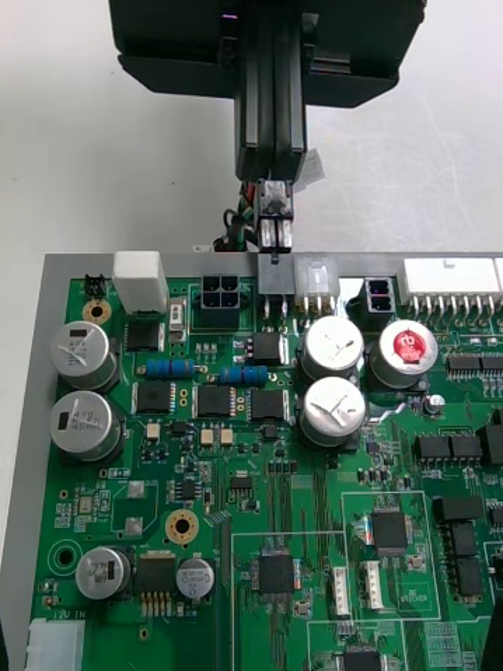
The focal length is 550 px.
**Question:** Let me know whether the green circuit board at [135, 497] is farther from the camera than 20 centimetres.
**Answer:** no

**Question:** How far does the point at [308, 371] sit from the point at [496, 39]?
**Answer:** distance from the point at [496, 39] to the point at [308, 371] is roughly 45 centimetres

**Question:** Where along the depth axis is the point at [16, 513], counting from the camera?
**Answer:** The depth at the point at [16, 513] is 16 centimetres.

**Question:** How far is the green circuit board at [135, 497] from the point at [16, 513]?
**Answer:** The distance of the green circuit board at [135, 497] from the point at [16, 513] is about 3 centimetres.

